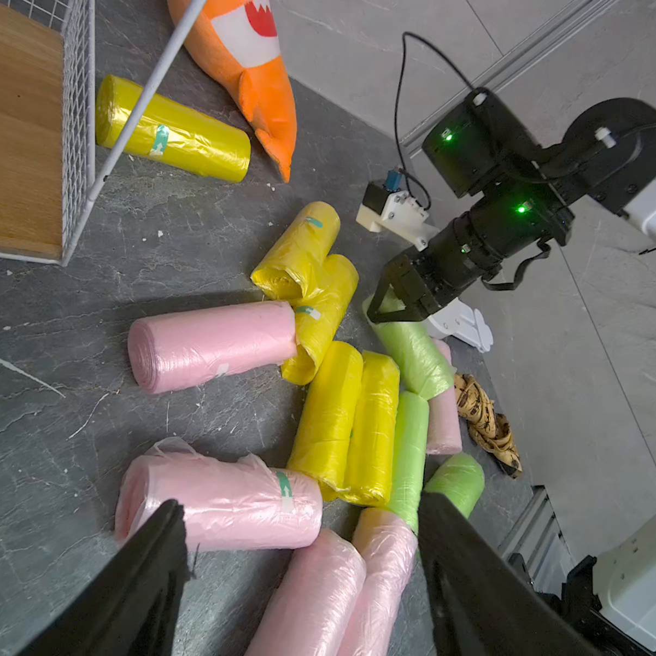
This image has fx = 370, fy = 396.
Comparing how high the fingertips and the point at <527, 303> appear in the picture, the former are lower.
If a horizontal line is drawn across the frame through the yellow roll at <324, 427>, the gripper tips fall below it.
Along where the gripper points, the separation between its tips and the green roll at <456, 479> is 9.3 inches.
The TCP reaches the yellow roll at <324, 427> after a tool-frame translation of 0.7 inches to the right, 5.3 inches down and 7.0 inches forward.
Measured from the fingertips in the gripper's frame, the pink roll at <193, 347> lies 3.0 inches to the left, 1.8 inches down and 6.1 inches forward.
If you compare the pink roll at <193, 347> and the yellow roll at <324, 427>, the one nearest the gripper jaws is the pink roll.
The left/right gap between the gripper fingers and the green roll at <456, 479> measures 7.0 inches to the right.
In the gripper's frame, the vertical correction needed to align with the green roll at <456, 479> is 10.4 inches down.
